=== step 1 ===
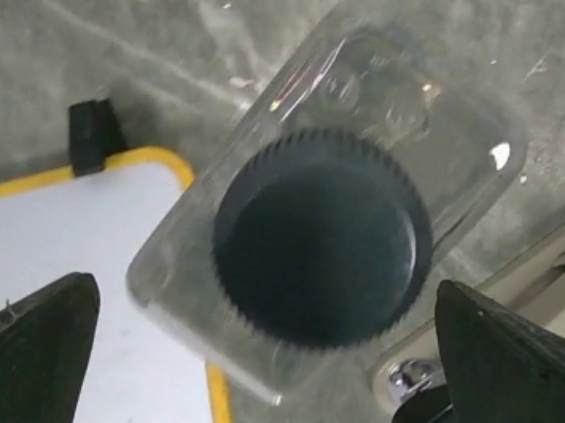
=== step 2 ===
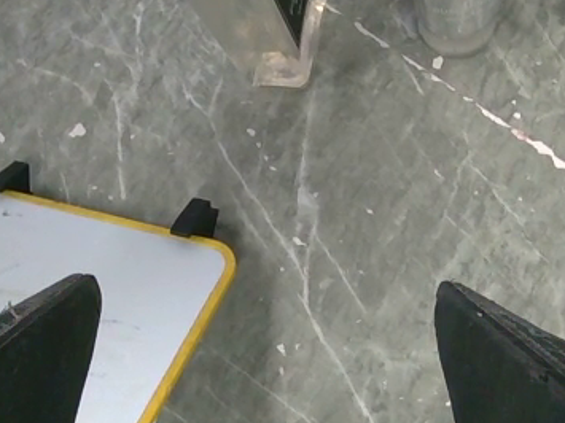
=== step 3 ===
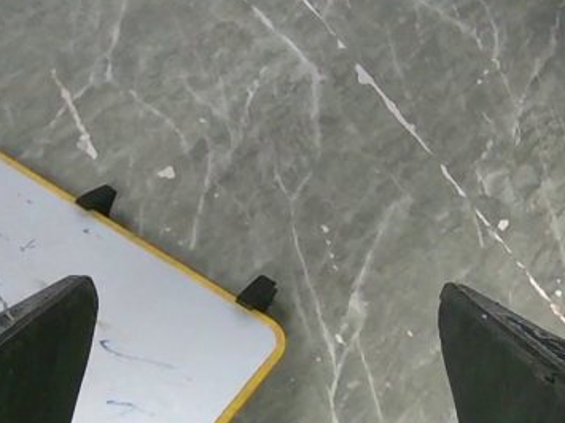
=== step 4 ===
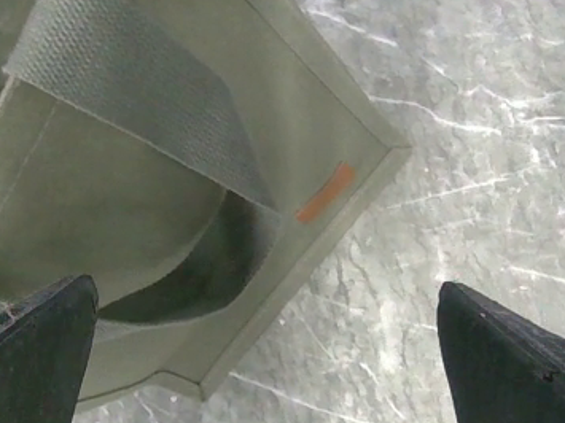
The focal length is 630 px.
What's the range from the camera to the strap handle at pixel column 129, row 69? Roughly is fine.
Around 196 millimeters.

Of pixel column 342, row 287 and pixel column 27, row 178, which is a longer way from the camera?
Pixel column 342, row 287.

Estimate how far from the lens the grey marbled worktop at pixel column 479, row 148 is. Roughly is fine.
Around 432 millimeters.

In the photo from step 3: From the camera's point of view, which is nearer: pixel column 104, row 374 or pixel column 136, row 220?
Pixel column 104, row 374.

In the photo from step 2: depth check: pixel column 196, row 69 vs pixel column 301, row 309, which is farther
Pixel column 196, row 69.

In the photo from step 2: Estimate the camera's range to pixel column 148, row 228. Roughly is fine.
Around 392 millimeters.

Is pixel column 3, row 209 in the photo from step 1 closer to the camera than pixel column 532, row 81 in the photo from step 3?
Yes.

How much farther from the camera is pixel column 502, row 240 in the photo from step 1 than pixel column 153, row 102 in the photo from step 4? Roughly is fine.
73 millimeters.

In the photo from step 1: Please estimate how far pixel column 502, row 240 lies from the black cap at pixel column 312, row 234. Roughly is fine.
Around 208 millimeters.

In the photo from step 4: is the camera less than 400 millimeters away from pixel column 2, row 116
Yes.

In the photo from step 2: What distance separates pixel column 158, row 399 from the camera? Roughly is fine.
Around 306 millimeters.

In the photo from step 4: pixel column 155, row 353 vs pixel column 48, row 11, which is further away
Pixel column 155, row 353.

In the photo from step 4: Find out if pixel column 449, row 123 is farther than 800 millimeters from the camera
No.

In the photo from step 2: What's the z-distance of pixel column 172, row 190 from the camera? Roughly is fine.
Around 427 millimeters.

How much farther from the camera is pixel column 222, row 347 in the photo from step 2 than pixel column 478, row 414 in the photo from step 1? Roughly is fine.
271 millimeters.

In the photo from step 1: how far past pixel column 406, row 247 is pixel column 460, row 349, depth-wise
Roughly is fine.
Around 34 millimeters.

